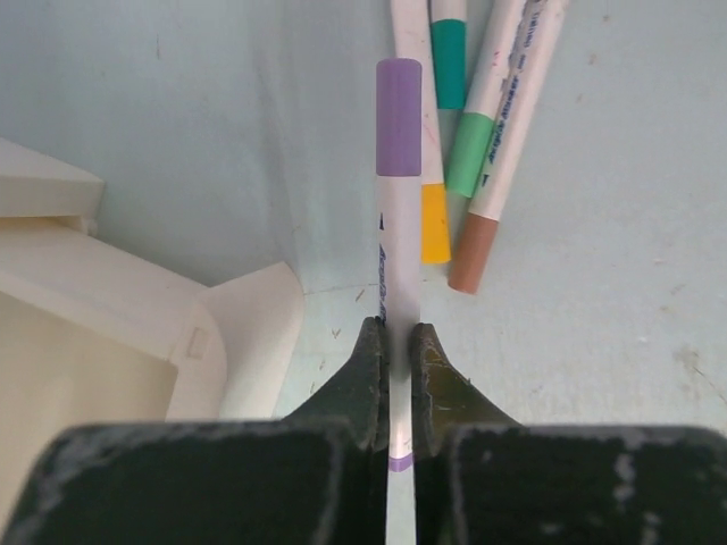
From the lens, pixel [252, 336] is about 15.3 cm away.
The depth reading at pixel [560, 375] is 19.5 cm.
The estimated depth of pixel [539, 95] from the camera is 18.0 cm.
